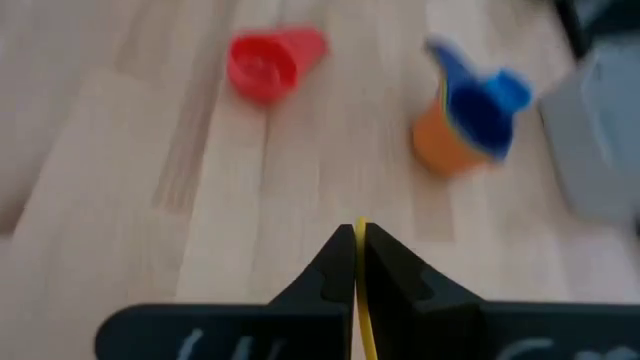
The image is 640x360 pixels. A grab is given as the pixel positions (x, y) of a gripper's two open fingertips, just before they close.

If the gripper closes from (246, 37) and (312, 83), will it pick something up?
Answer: Yes

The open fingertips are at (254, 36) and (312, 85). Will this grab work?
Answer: Yes

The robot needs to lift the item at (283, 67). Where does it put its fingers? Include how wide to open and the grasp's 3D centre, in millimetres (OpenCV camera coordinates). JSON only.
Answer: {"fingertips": [[244, 31], [316, 95]], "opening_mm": 88, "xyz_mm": [-37, -110, 299]}

